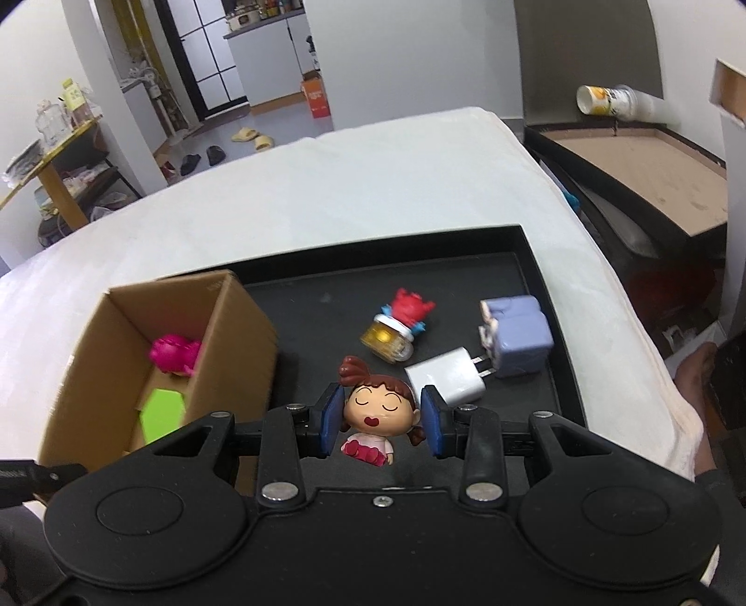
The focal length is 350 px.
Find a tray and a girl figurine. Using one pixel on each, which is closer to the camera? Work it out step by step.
Tray: at (320, 297), depth ≈ 31.1 cm
Girl figurine: at (379, 407), depth ≈ 12.3 cm
Comparison: 12.3 < 31.1
Closer to the camera: girl figurine
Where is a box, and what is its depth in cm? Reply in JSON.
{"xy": [312, 85], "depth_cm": 166.5}
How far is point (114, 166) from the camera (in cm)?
122.7
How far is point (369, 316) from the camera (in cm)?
28.7
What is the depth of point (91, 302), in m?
0.411
